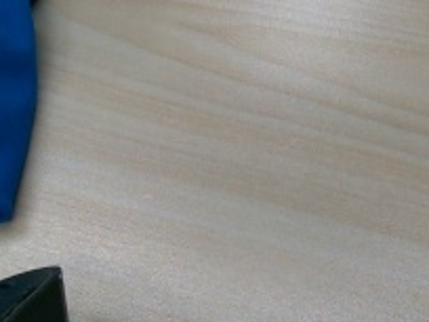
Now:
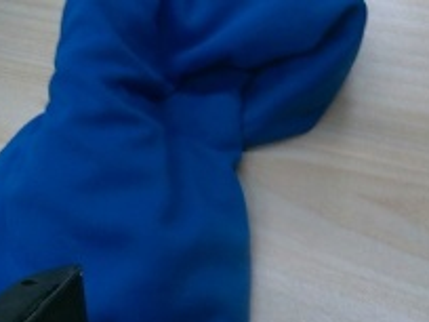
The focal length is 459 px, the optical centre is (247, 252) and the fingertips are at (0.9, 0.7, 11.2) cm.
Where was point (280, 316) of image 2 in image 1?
[76, 145]
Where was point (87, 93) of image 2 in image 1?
out of view
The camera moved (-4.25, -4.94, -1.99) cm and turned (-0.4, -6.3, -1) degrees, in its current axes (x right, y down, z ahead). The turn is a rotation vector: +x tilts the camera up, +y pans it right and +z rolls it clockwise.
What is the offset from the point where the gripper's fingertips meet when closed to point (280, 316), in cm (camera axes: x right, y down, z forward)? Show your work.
Same point in image 1: (76, 145)
Lens distortion: small
Without the rotation = (76, 145) rotated by (0.4, 6.3, 1) degrees = (133, 143)
Parallax in y = 143 − 316 = -173 px
Pixels from centre = 143 − 252 = -109 px
Depth = (focal length × move down − pixels from centre × move ahead) ÷ parallax = (459 × (-4.94) − (-109) × (-1.99)) ÷ (-173) = (-2267.46 − 216.91) ÷ (-173) = -2484.37 ÷ (-173) = 14.4 cm
Right of the camera = (x − centre x) × depth ÷ focal length = (280 − 247) × 14.4 ÷ 459 = 1.0 cm
Down from the camera = (y − centre y) × depth ÷ focal length = (316 − 252) × 14.4 ÷ 459 = 2.0 cm
From the fingertips = (right, down, depth) − fingertips = (1.0, 2.0, 14.4) − (0.9, 0.7, 11.2) = (0.1, 1.3, 3.2) cm
Between the fingers? no
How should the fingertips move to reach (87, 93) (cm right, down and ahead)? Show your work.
Same point in image 1: out of view, so can't triangulate
Depth ≈ 12.5 cm
Right of the camera = (x − centre x) × depth ÷ focal length = (87 − 247) × 12.5 ÷ 459 = -4.4 cm
Down from the camera = (y − centre y) × depth ÷ focal length = (93 − 252) × 12.5 ÷ 459 = -4.3 cm
From the fingertips = (right, down, depth) − fingertips = (-4.4, -4.3, 12.5) − (0.9, 0.7, 11.2) = (-5.3, -5.0, 1.3) cm
Between the fingers? no
